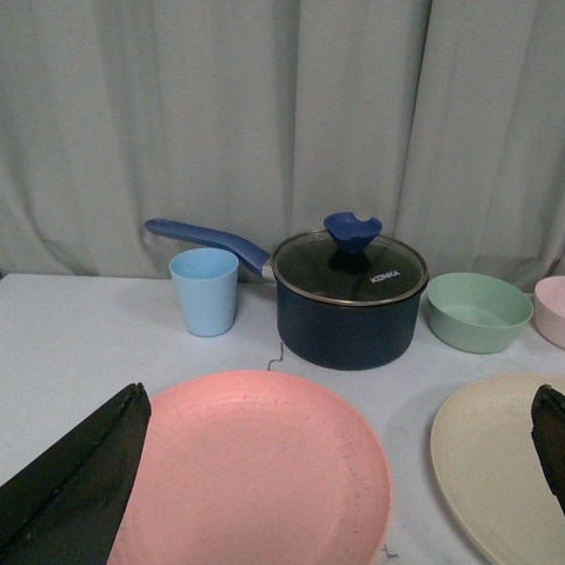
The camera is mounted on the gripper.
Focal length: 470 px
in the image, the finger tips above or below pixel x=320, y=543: above
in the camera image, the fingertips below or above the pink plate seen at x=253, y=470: above
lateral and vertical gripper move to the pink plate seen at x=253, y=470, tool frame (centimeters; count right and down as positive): -3.7, 25.5
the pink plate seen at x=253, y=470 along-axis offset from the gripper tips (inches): 7.3
